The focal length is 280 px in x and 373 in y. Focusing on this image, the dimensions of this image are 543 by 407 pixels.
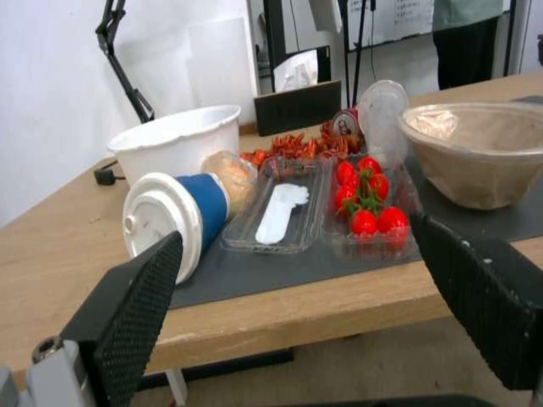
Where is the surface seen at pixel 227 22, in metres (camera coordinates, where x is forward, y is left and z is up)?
(0.671, 0.111, 0.342)

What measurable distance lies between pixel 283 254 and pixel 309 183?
0.454 ft

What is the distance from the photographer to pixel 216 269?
0.283 metres

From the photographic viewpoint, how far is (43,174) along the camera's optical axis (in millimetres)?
804

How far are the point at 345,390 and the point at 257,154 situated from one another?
789 millimetres

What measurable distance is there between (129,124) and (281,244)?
684 mm

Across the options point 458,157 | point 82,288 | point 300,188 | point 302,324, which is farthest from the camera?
point 300,188

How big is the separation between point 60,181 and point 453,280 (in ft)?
3.308

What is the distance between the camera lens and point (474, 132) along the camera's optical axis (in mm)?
347

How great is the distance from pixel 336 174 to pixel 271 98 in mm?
354

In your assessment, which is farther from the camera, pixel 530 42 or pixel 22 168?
pixel 530 42

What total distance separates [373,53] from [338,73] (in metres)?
0.438

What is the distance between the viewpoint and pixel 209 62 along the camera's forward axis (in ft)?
2.324

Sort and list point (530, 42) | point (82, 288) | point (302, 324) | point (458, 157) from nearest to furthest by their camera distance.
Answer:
point (302, 324) < point (458, 157) < point (82, 288) < point (530, 42)

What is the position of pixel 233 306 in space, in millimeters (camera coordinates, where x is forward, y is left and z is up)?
(238, 33, -64)

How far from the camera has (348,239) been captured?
241mm

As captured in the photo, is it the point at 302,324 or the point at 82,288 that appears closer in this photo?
the point at 302,324

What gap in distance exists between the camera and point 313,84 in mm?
674

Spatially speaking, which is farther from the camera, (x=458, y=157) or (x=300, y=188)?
(x=300, y=188)

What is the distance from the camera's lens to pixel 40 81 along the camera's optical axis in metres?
0.726

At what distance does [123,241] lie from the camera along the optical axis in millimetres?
372

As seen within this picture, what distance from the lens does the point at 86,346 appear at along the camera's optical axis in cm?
6.7

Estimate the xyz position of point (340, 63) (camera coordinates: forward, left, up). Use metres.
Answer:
(2.518, -0.624, 0.998)
